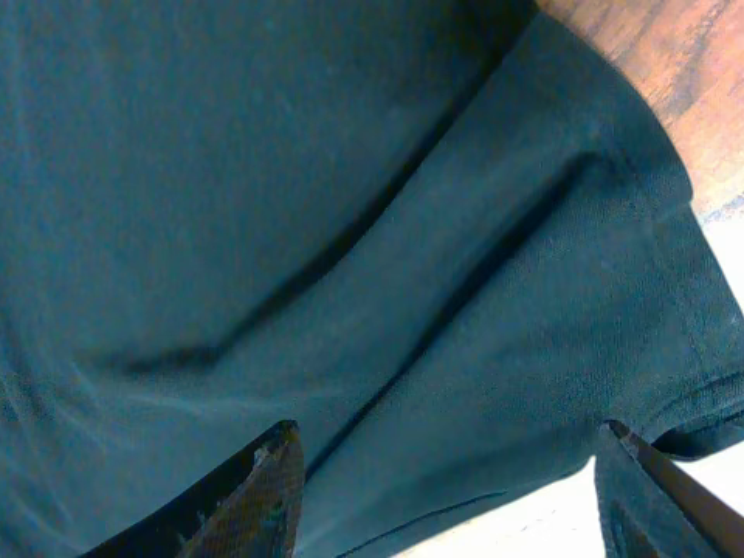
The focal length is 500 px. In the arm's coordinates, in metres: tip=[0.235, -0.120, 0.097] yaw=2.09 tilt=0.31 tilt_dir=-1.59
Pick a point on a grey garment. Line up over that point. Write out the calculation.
Grey garment: at (326, 219)
Going straight down, the gripper lands at: (524, 294)
Gap right in the image ≈ -0.087 m
Gap up in the image ≈ 0.025 m
Image right, in the arm's axes = (cos(yaw), sin(yaw)) = (cos(2.09), sin(2.09)) = (-0.496, 0.868)
Image up, in the arm's axes = (-sin(yaw), cos(yaw)) = (-0.868, -0.496)
Move = gap right · image right + gap up · image up = -0.087 · (-0.496, 0.868) + 0.025 · (-0.868, -0.496) = (0.021, -0.088) m
Target = tip + move = (0.235, -0.120) + (0.021, -0.088) = (0.256, -0.208) m
Distance to move = √(0.021² + (-0.088)²) = 0.090 m
Lined up already (within 0.02 m)? 0.090 ≥ 0.02, so no
